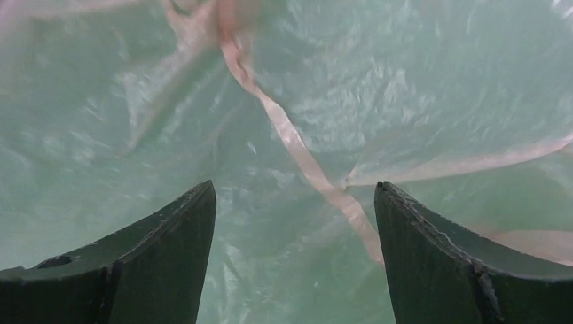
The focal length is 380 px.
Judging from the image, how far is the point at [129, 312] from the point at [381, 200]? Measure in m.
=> 0.092m
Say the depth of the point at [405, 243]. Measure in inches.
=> 4.3in
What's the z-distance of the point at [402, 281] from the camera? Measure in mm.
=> 113mm
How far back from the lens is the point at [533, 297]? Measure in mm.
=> 50mm
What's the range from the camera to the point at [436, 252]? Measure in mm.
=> 84mm
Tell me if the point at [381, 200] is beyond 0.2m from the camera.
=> Nope
